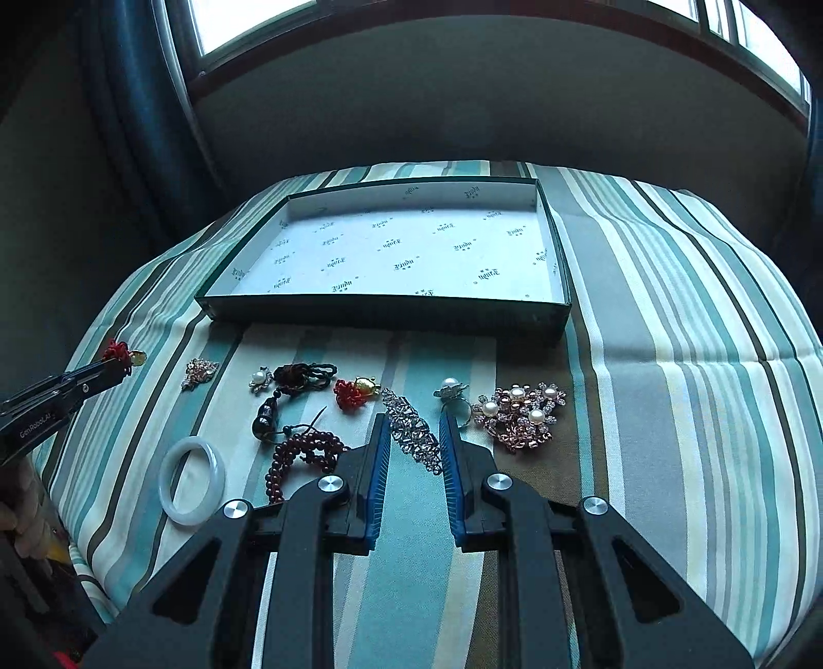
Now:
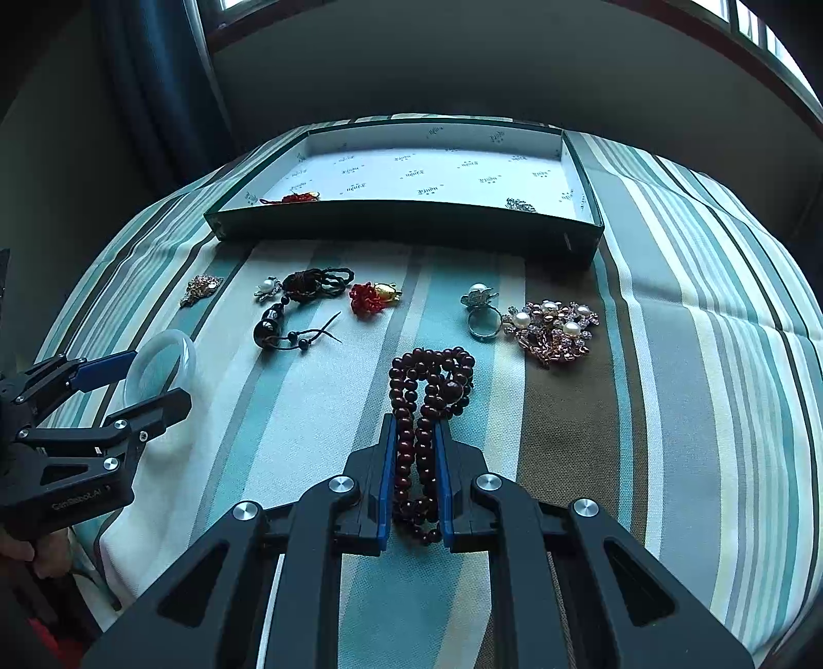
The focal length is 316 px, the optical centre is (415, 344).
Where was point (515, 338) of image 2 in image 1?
[484, 427]
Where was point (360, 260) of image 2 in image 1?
[343, 349]
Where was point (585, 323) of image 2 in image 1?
[551, 406]
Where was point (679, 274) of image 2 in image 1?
[654, 327]
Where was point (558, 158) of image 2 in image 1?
[534, 209]
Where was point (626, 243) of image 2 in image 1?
[600, 302]
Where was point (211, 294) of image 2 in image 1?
[209, 380]
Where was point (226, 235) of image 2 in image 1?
[217, 316]
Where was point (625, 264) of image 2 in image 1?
[597, 329]
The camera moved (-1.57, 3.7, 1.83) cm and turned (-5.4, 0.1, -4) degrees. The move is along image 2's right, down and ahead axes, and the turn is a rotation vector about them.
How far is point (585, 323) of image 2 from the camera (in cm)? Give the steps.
Same point in image 1: (551, 406)
Lens distortion: too large to triangulate
Depth ≈ 15.2 cm
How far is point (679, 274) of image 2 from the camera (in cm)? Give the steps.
Same point in image 1: (654, 327)
Lens distortion: too large to triangulate
Depth ≈ 17.6 cm
